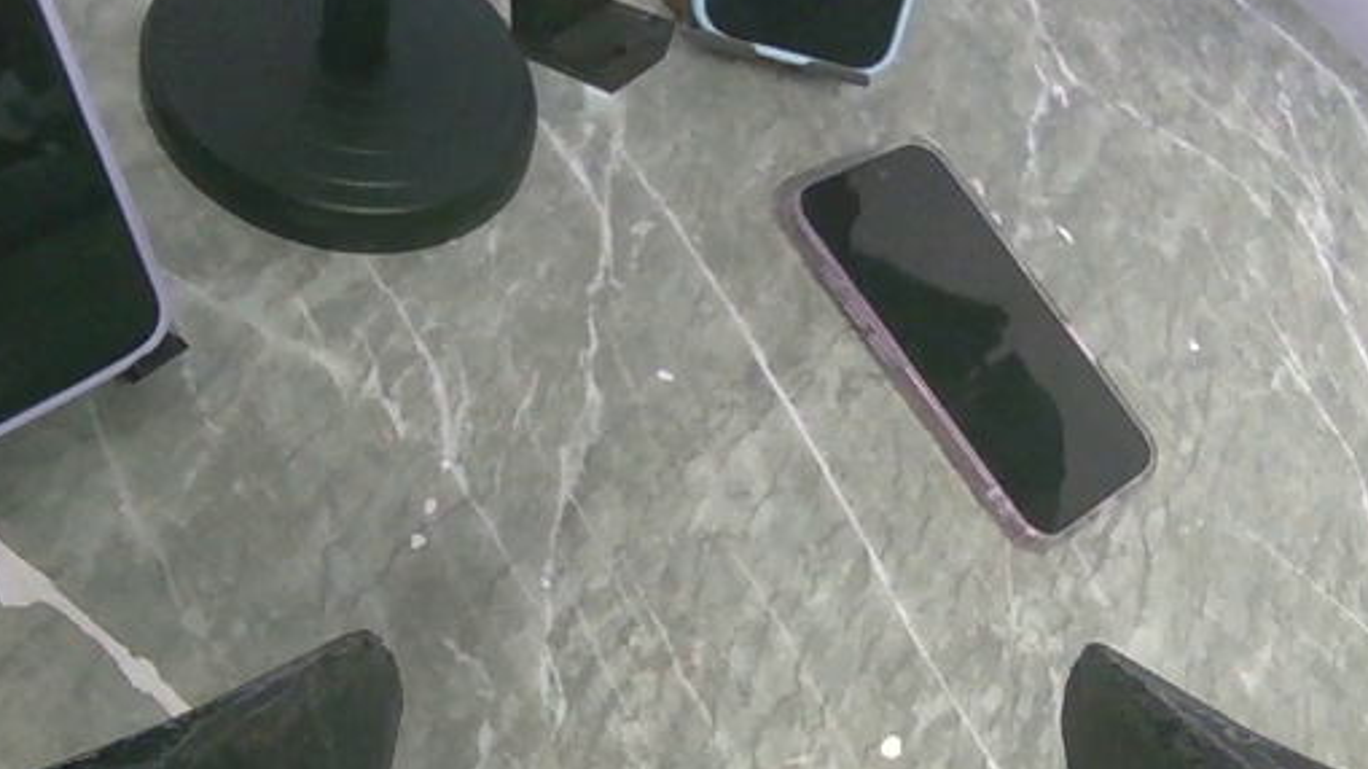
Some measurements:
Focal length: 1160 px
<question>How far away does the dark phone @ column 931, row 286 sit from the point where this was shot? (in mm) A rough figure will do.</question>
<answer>400mm</answer>
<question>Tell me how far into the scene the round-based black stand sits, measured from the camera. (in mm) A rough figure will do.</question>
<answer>336mm</answer>
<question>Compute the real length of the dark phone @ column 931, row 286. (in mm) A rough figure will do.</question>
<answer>146mm</answer>
